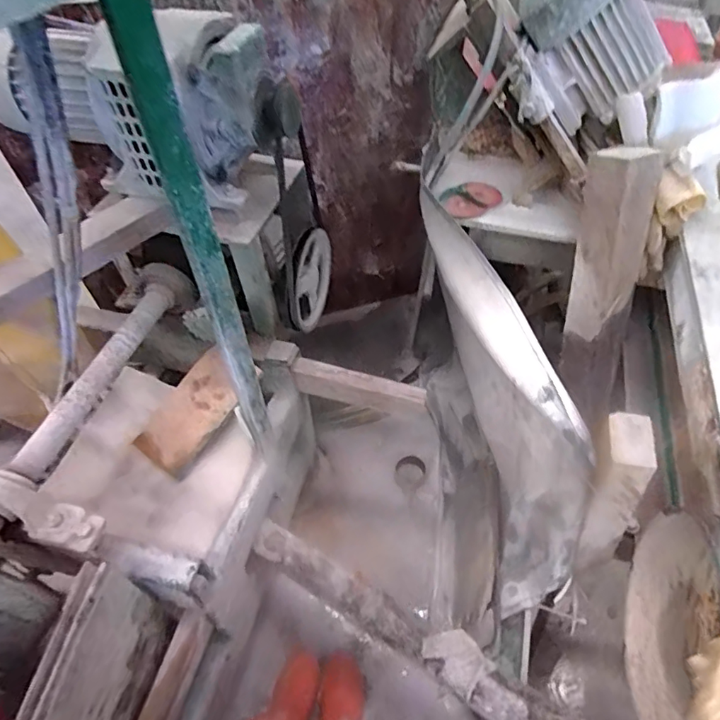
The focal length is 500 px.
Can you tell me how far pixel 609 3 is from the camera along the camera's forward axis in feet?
2.286

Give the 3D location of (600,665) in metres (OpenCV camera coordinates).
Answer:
(0.526, 0.669, 1.066)

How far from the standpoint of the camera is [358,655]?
1.121 metres

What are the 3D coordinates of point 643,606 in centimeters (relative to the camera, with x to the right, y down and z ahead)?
(40.2, 34.9, 68.5)

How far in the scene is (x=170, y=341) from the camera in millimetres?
1081

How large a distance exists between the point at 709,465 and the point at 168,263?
0.890 m

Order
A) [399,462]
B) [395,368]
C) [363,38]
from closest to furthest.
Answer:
[363,38]
[399,462]
[395,368]

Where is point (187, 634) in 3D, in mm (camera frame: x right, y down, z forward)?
(-269, 431, 814)

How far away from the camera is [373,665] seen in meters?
1.106

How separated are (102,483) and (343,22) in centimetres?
100.1

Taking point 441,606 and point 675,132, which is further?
point 441,606

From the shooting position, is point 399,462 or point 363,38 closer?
point 363,38

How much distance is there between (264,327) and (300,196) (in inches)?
10.73

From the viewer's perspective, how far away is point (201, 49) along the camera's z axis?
73.2 cm

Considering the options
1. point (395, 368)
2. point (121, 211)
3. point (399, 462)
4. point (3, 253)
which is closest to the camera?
point (3, 253)

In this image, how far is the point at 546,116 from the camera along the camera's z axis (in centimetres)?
78.2

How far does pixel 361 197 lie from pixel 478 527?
928 mm

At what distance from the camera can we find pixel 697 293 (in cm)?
70.0

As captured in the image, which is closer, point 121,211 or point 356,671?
point 121,211

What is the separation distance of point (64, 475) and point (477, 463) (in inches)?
34.98

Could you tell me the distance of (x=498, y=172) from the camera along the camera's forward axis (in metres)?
1.044

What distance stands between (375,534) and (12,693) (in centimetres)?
86.1

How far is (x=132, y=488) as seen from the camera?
91.8 centimetres
